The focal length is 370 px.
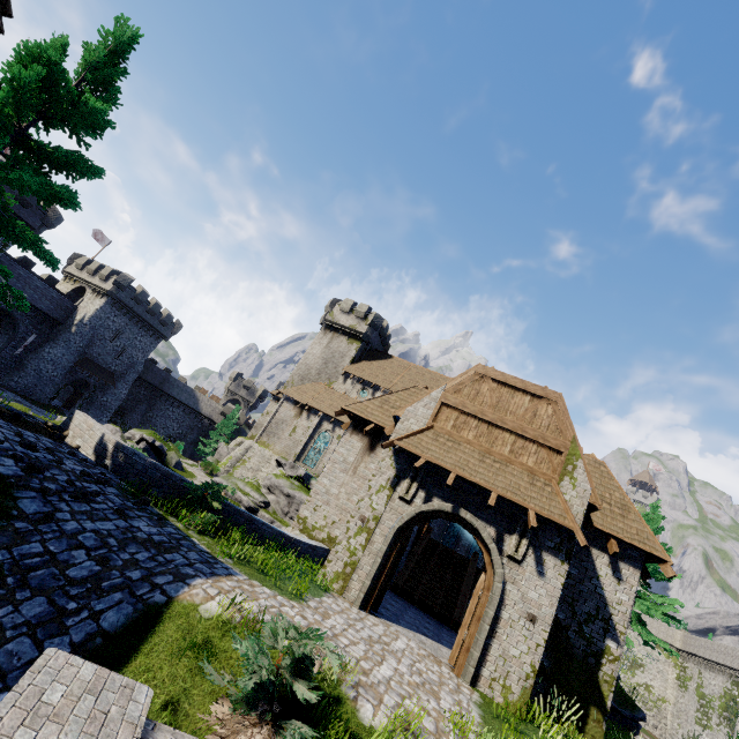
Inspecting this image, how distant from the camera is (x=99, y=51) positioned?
30.1ft

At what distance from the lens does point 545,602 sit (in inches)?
404

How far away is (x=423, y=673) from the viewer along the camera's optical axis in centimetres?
851

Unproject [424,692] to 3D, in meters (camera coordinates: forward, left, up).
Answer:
(7.45, -1.11, -6.51)

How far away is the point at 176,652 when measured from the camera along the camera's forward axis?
5.23 metres

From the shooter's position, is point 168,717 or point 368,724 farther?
point 368,724

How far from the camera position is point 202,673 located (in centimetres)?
480

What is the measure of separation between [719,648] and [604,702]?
65252 millimetres

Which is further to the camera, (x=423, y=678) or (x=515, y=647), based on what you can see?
(x=515, y=647)

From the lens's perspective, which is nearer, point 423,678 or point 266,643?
point 266,643

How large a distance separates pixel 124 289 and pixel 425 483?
47897 mm

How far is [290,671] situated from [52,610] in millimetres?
3336

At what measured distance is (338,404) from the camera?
1505 inches

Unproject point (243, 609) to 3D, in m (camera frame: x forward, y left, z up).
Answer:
(6.03, 2.06, -3.91)

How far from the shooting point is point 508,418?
42.1ft

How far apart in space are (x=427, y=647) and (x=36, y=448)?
38.1 ft

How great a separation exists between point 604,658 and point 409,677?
825 cm

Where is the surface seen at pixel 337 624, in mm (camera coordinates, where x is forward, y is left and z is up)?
(8562, 736, -5900)

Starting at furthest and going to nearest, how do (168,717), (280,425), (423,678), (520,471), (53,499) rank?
(280,425), (520,471), (423,678), (53,499), (168,717)

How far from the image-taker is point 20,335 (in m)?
41.3

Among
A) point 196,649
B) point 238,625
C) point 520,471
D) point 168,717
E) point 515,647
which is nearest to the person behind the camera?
point 168,717

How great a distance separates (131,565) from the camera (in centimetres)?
632

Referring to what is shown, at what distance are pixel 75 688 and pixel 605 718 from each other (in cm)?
1487
